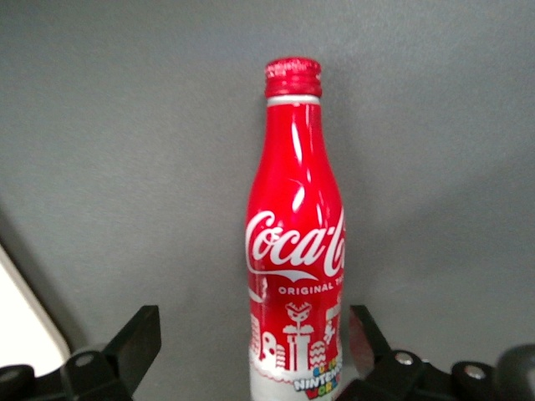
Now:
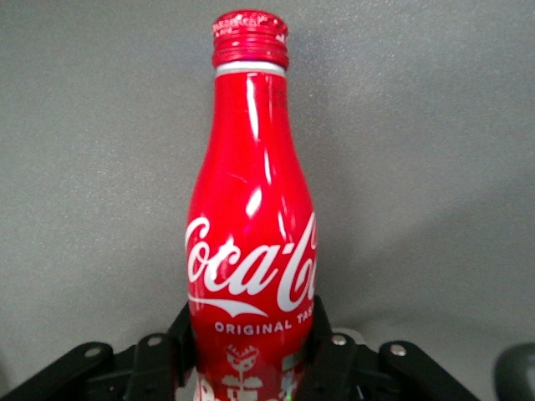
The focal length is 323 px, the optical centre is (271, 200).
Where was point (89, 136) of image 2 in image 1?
[151, 147]
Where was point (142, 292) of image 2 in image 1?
[195, 272]
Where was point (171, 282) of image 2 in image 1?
[219, 263]
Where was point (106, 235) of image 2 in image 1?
[166, 226]
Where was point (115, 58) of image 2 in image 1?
[172, 84]
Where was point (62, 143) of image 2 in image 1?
[129, 153]
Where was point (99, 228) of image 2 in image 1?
[160, 221]
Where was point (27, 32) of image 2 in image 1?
[102, 65]
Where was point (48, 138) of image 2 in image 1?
[118, 149]
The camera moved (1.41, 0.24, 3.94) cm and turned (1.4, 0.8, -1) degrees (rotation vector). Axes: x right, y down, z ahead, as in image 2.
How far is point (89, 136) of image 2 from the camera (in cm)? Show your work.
In image 1: (151, 147)
Lens distortion: small
With the camera's turn undone = (151, 147) rotated by (-1.4, -0.8, 1) degrees = (147, 153)
Disparity in x = 147 - 89 = 58 px
Pixels from centre = 147 - 271 = -124 px
Depth = (focal length * move right - pixels from centre * move ahead) / disparity = (323 * 1.41 - (-124) * 3.94) / 58 = (455.43 - (-488.56)) / 58 = 943.99 / 58 = 16.3 cm
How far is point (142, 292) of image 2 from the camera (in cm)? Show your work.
In image 1: (195, 272)
Lens distortion: small
With the camera's turn undone = (195, 272) rotated by (-1.4, -0.8, 1) degrees = (188, 279)
Disparity in x = 188 - 142 = 46 px
Pixels from centre = 188 - 271 = -83 px
Depth = (focal length * move right - pixels from centre * move ahead) / disparity = (323 * 1.41 - (-83) * 3.94) / 46 = (455.43 - (-327.02)) / 46 = 782.45 / 46 = 17.0 cm
